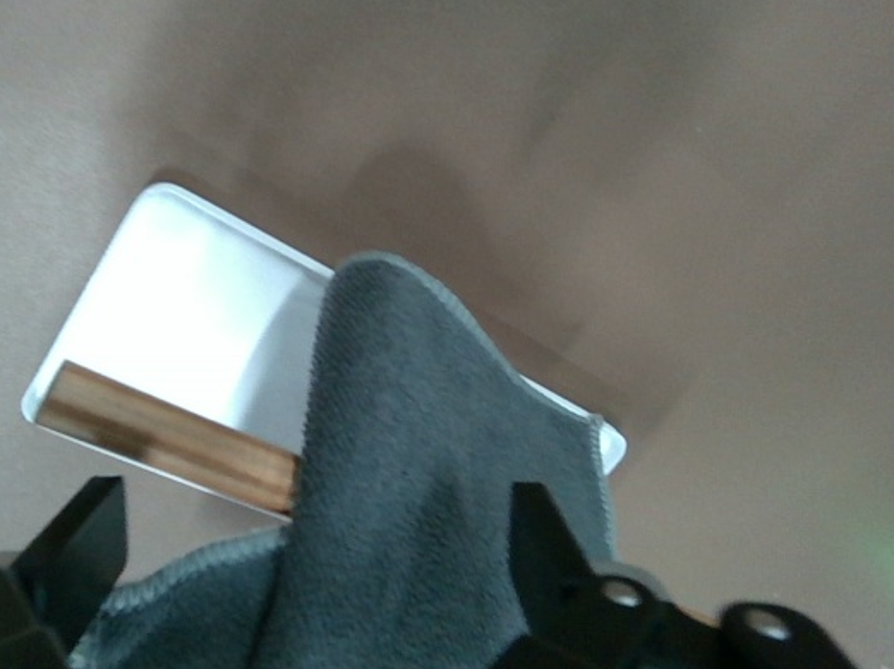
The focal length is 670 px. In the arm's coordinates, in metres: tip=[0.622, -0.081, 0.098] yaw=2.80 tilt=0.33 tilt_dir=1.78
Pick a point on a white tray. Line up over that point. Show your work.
White tray: pixel (193, 340)
Going straight down, the gripper lands at: (318, 521)
Offset right in the image ≈ -0.035 m
Offset up in the image ≈ 0.006 m
Image right, in the arm's axes = (cos(yaw), sin(yaw)) = (cos(2.80), sin(2.80)) = (-0.942, 0.335)
Image up, in the arm's axes = (-sin(yaw), cos(yaw)) = (-0.335, -0.942)
Move = offset right × image right + offset up × image up = -0.035 × (-0.942, 0.335) + 0.006 × (-0.335, -0.942) = (0.031, -0.017) m
New position = tip + move = (0.622, -0.081) + (0.031, -0.017) = (0.653, -0.098) m
Length of the move = √(0.031² + (-0.017)²) = 0.035 m
Lined up before moving (within 0.02 m)? 0.035 ≥ 0.02, so no
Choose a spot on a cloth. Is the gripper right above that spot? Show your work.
Cloth: pixel (416, 488)
Going straight down, the gripper lands at: (318, 521)
Offset right in the image ≈ 0.025 m
Offset up in the image ≈ 0.005 m
Image right, in the arm's axes = (cos(yaw), sin(yaw)) = (cos(2.80), sin(2.80)) = (-0.942, 0.335)
Image up, in the arm's axes = (-sin(yaw), cos(yaw)) = (-0.335, -0.942)
Move = offset right × image right + offset up × image up = 0.025 × (-0.942, 0.335) + 0.005 × (-0.335, -0.942) = (-0.025, 0.004) m
New position = tip + move = (0.622, -0.081) + (-0.025, 0.004) = (0.597, -0.077) m
Length of the move = √((-0.025)² + 0.004²) = 0.025 m
Lined up (within 0.02 m)? 0.025 ≥ 0.02, so no
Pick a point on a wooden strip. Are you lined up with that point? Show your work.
Wooden strip: pixel (169, 439)
Going straight down, the gripper lands at: (318, 521)
Offset right in the image ≈ -0.032 m
Offset up in the image ≈ 0.030 m
Image right, in the arm's axes = (cos(yaw), sin(yaw)) = (cos(2.80), sin(2.80)) = (-0.942, 0.335)
Image up, in the arm's axes = (-sin(yaw), cos(yaw)) = (-0.335, -0.942)
Move = offset right × image right + offset up × image up = -0.032 × (-0.942, 0.335) + 0.030 × (-0.335, -0.942) = (0.020, -0.039) m
New position = tip + move = (0.622, -0.081) + (0.020, -0.039) = (0.642, -0.120) m
Length of the move = √(0.020² + (-0.039)²) = 0.044 m
Lined up (within 0.02 m)? 0.044 ≥ 0.02, so no
